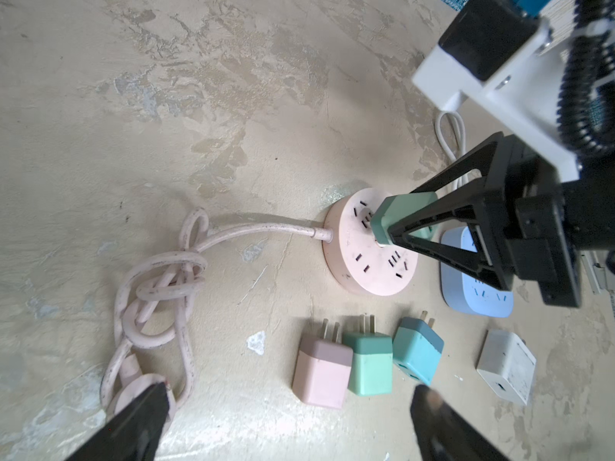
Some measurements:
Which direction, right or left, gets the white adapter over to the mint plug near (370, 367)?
left
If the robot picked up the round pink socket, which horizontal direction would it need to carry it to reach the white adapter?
right
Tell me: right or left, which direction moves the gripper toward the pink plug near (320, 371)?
right
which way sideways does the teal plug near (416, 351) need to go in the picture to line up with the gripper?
left
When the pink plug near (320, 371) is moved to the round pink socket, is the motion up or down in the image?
up
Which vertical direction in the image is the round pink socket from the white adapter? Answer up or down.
up
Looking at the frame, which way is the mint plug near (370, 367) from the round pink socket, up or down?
down
